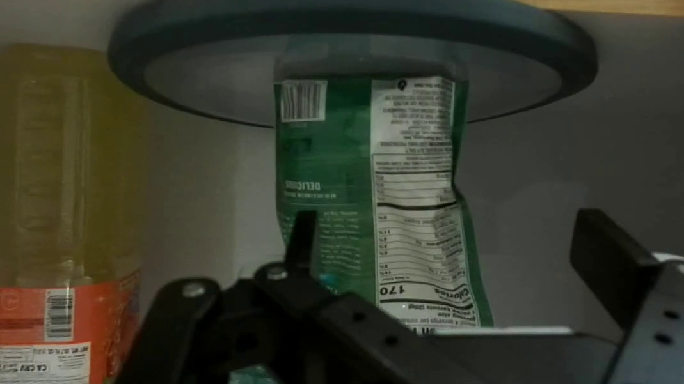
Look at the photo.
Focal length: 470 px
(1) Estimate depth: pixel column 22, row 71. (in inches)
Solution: roughly 11.2in
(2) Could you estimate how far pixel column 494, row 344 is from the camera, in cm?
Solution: roughly 9.3cm
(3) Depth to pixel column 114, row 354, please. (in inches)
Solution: roughly 12.3in
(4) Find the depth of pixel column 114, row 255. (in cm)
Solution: roughly 31.4cm
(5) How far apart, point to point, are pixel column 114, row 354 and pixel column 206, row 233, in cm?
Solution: roughly 16.8cm
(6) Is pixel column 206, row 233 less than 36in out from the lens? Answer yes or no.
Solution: yes
